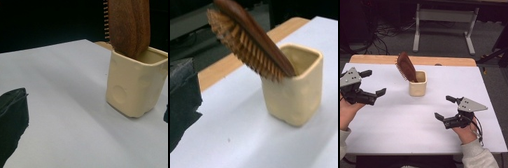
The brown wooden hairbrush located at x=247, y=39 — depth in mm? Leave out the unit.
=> 223
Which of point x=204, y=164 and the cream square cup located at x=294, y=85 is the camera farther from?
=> point x=204, y=164
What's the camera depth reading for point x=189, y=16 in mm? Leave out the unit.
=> 1718
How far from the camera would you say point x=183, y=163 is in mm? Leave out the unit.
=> 333
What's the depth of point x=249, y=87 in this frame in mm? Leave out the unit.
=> 442
